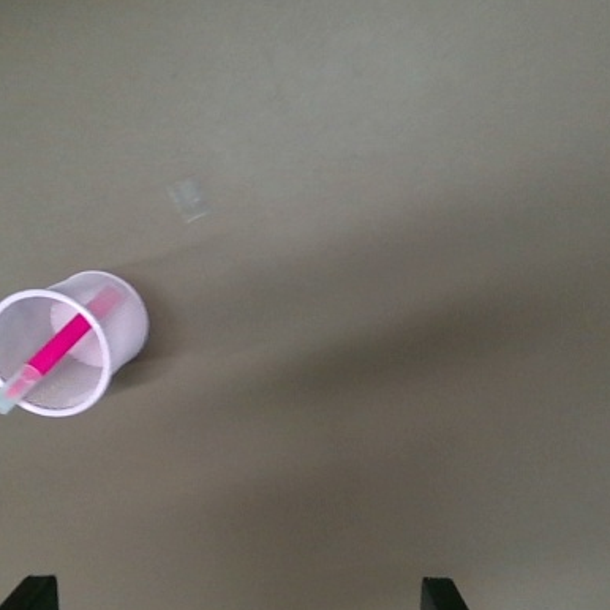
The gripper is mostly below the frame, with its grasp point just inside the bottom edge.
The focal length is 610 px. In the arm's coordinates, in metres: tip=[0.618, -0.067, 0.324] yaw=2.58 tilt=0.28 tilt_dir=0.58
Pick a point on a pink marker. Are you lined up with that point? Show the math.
Pink marker: pixel (57, 348)
Where the gripper would land: (319, 293)
Error right in the image: about -0.180 m
Error up in the image: about -0.024 m
Image right, in the arm's axes = (cos(yaw), sin(yaw)) = (cos(2.58), sin(2.58)) = (-0.846, 0.533)
Image up, in the arm's axes = (-sin(yaw), cos(yaw)) = (-0.533, -0.846)
Move = error right * image right + error up * image up = -0.180 * (-0.846, 0.533) + (-0.024) * (-0.533, -0.846) = (0.165, -0.076) m
New position = tip + move = (0.618, -0.067) + (0.165, -0.076) = (0.783, -0.143) m
Length of the move = sqrt(0.165^2 + (-0.076)^2) = 0.182 m
Lined up (within 0.02 m)? 0.182 >= 0.02, so no
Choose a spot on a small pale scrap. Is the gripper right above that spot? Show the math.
Small pale scrap: pixel (187, 193)
Where the gripper would land: (319, 293)
Error right in the image: about -0.100 m
Error up in the image: about 0.076 m
Image right, in the arm's axes = (cos(yaw), sin(yaw)) = (cos(2.58), sin(2.58)) = (-0.846, 0.533)
Image up, in the arm's axes = (-sin(yaw), cos(yaw)) = (-0.533, -0.846)
Move = error right * image right + error up * image up = -0.100 * (-0.846, 0.533) + 0.076 * (-0.533, -0.846) = (0.044, -0.118) m
New position = tip + move = (0.618, -0.067) + (0.044, -0.118) = (0.662, -0.185) m
Length of the move = sqrt(0.044^2 + (-0.118)^2) = 0.126 m
Lined up (within 0.02 m)? 0.126 >= 0.02, so no
